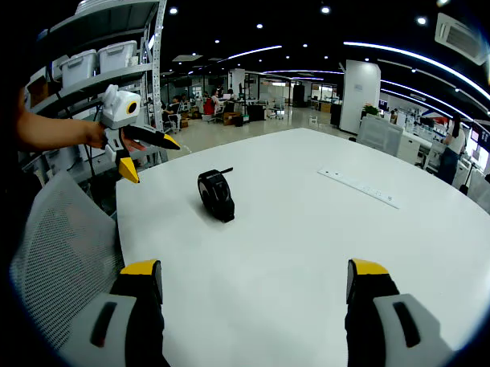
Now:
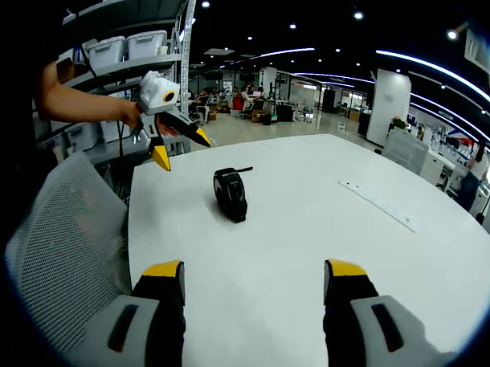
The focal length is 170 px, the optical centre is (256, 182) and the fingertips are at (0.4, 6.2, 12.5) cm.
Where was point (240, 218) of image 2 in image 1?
[229, 218]
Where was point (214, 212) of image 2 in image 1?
[202, 214]
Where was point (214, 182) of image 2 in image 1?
[198, 186]
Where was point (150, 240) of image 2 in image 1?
[143, 249]
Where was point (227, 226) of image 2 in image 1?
[216, 226]
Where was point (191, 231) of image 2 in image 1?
[182, 236]
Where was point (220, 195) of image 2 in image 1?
[206, 197]
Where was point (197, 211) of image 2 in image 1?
[184, 215]
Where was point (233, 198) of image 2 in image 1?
[220, 199]
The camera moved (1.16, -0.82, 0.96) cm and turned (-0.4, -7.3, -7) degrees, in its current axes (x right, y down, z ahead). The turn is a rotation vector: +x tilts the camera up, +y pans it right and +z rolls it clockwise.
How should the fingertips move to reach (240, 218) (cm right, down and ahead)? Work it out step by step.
Same point in image 1: (229, 218)
Lens distortion: small
Corrected for the turn = (229, 218) rotated by (0.4, 7.3, 7) degrees = (247, 214)
Parallax in x = 247 - 240 = 7 px, too small to triangulate
Depth by eye ≈ 32.4 cm
Right of the camera ≈ -3.1 cm
Down from the camera ≈ 7.1 cm
Offset = (right, down, depth) - fingertips = (-3.1, 7.1, 32.4) - (0.4, 6.2, 12.5) = (-3.5, 0.9, 19.9) cm
Between the fingers? no
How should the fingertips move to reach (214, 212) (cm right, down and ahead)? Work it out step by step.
Same point in image 1: (202, 214)
Lens distortion: small
Corrected for the turn = (202, 214) rotated by (0.4, 7.3, 7) degrees = (222, 206)
Parallax in x = 222 - 214 = 8 px, too small to triangulate
Depth by eye ≈ 34.8 cm
Right of the camera ≈ -8.8 cm
Down from the camera ≈ 6.3 cm
Offset = (right, down, depth) - fingertips = (-8.8, 6.3, 34.8) - (0.4, 6.2, 12.5) = (-9.2, 0.1, 22.3) cm
Between the fingers? no
